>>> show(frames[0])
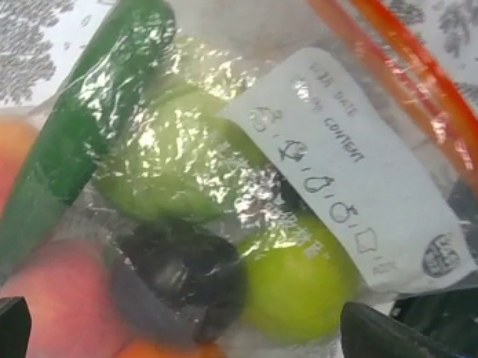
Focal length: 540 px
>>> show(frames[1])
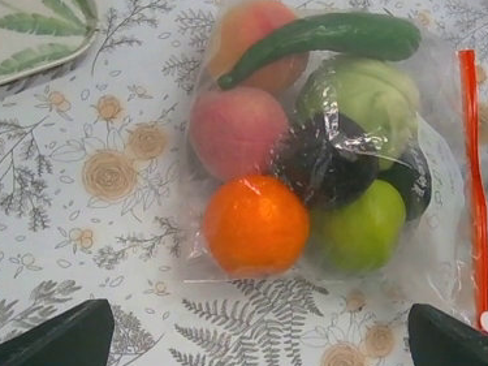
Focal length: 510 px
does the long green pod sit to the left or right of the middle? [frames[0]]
Left
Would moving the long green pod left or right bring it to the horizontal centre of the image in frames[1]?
Left
